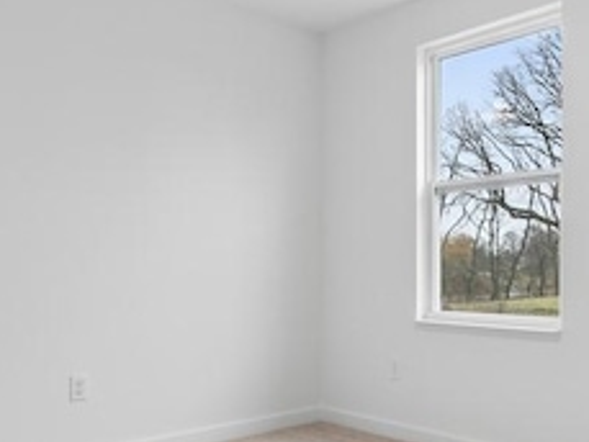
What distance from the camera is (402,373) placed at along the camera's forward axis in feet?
12.7

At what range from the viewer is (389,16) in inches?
162

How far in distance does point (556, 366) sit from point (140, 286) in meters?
2.10

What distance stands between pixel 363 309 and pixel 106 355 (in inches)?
57.1

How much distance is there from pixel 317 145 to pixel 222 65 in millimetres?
781

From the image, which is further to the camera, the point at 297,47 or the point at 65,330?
the point at 297,47

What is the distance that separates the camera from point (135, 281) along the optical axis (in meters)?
3.69

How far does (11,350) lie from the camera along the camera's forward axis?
10.8 feet

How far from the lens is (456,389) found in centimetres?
355

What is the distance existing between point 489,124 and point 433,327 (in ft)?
3.68

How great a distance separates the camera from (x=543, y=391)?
3.12 metres

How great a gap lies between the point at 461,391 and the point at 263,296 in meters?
1.31

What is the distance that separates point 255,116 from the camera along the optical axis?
4.24 meters

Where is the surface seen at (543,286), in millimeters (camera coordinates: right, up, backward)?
(1229, -324, -3300)

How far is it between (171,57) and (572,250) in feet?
7.47

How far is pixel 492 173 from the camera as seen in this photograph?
3625 millimetres

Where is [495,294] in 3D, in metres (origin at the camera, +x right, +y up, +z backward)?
(1.06, -0.39, -3.58)

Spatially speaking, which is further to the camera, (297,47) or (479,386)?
(297,47)

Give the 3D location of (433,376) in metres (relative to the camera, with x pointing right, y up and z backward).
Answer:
(0.76, -0.85, -3.68)

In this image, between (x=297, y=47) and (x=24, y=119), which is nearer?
(x=24, y=119)

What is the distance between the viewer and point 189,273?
3895 mm
